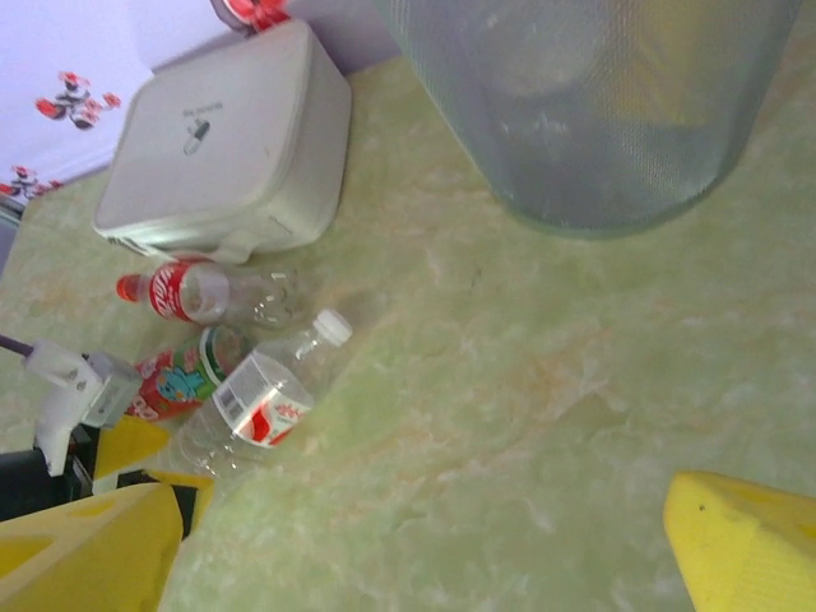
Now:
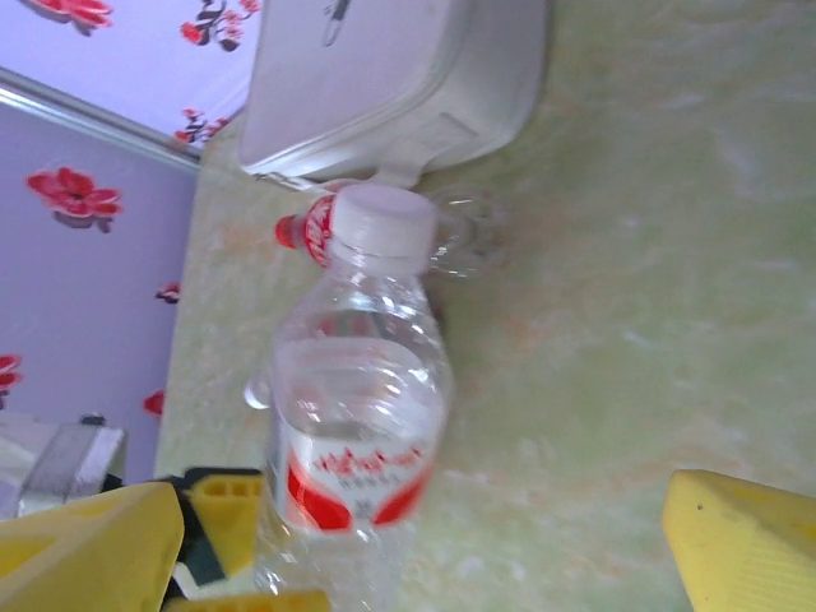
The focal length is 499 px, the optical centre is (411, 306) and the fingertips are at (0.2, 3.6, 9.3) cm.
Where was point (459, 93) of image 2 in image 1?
[283, 206]
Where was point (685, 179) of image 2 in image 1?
[410, 275]
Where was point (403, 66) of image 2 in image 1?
[246, 184]
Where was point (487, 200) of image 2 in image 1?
[295, 277]
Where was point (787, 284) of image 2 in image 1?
[453, 334]
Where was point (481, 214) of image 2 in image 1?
[290, 285]
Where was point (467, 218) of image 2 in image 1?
[281, 287]
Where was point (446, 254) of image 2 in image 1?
[264, 309]
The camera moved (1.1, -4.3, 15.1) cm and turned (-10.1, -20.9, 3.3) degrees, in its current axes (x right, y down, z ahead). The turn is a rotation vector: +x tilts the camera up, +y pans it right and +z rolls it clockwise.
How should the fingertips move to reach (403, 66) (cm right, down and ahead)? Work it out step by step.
In image 1: (246, 184)
Lens distortion: small
Corrected for the turn = (246, 184) rotated by (10.1, 20.9, -3.3) degrees = (421, 99)
Disparity in y = 99 - 66 = 33 px
Pixels from centre = 99 - 306 = -207 px
Depth = (focal length × move down - pixels from centre × move ahead) / disparity = (499 × (-4.3) - (-207) × 15.1) / 33 = (-2145.7 - (-3125.7)) / 33 = 980 / 33 = 29.7 cm
Right of the camera = (x - centre x) × depth / focal length = (403 - 411) × 29.7 / 499 = -0.5 cm
Down from the camera = (y - centre y) × depth / focal length = (66 - 306) × 29.7 / 499 = -14.3 cm
From the fingertips = (right, down, depth) - fingertips = (-0.5, -14.3, 29.7) - (0.2, 3.6, 9.3) = (-0.7, -17.9, 20.4) cm
Would closing now pinch that exact spot? no
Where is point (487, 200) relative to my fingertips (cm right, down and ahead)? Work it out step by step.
In image 1: (295, 277)
Lens distortion: small, but the shift is too small to rely on once the turn is undone
Estimated depth ≈ 31.1 cm
Right of the camera = (x - centre x) × depth / focal length = (487 - 411) × 31.1 / 499 = 4.7 cm
Down from the camera = (y - centre y) × depth / focal length = (200 - 306) × 31.1 / 499 = -6.6 cm
From the fingertips = (right, down, depth) - fingertips = (4.7, -6.6, 31.1) - (0.2, 3.6, 9.3) = (4.5, -10.2, 21.8) cm
Would closing now pinch that exact spot? no
